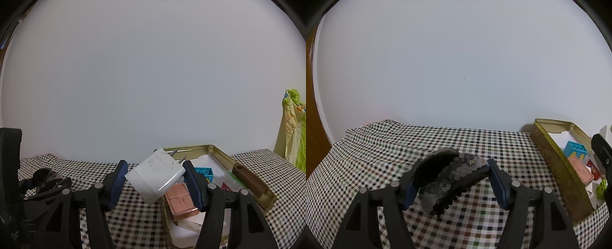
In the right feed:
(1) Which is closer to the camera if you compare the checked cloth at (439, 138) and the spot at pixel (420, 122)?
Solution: The checked cloth at (439, 138).
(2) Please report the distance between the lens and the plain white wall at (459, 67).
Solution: ~27.3 cm.
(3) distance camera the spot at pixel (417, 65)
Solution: ~28.4 cm.
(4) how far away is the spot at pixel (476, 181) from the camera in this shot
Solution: ~9.1 cm.
